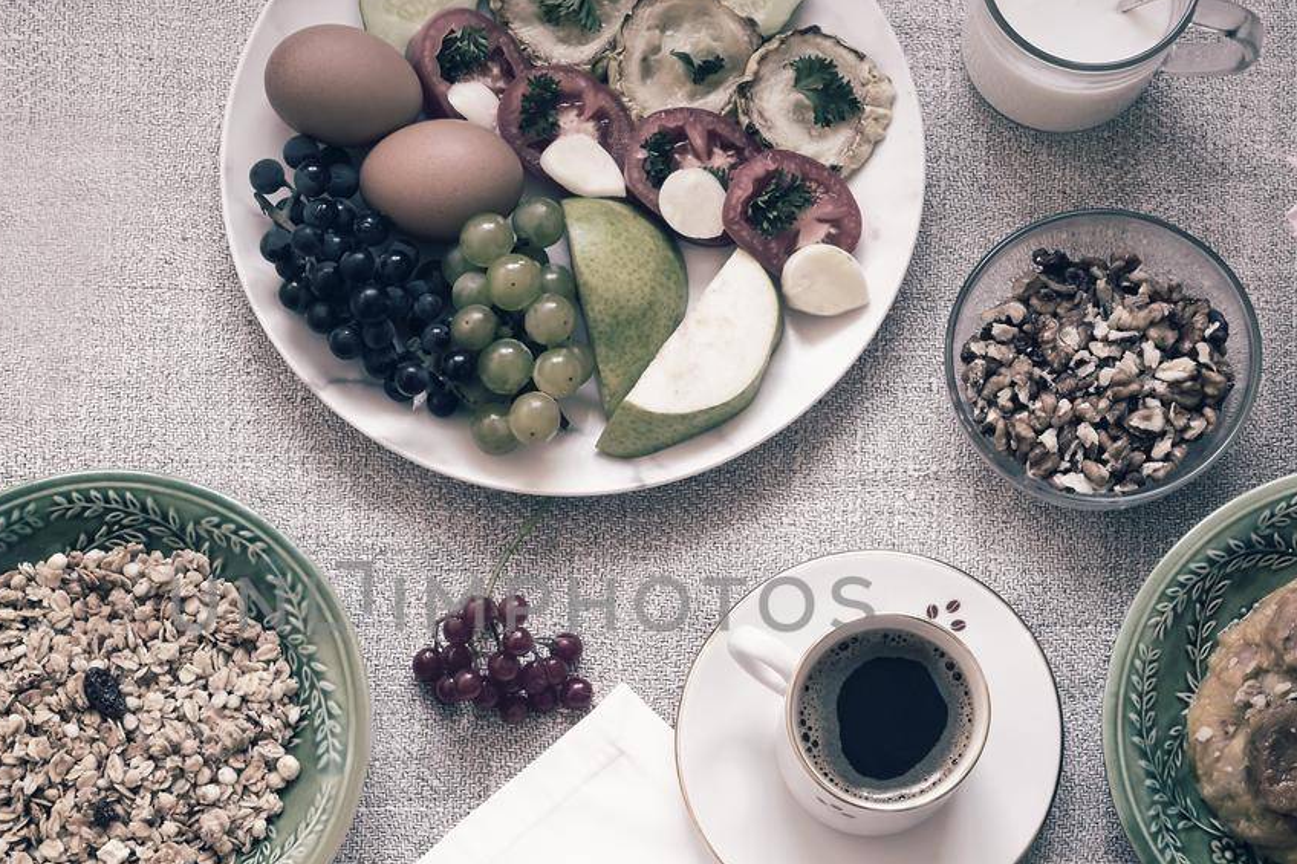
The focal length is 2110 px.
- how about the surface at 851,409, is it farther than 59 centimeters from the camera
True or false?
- true
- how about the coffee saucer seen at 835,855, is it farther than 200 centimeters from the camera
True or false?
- false
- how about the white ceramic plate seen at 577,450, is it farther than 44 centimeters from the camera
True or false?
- true
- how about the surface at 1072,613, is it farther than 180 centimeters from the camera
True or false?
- false
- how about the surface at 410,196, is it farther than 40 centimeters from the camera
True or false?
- true
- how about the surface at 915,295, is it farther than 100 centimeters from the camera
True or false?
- false
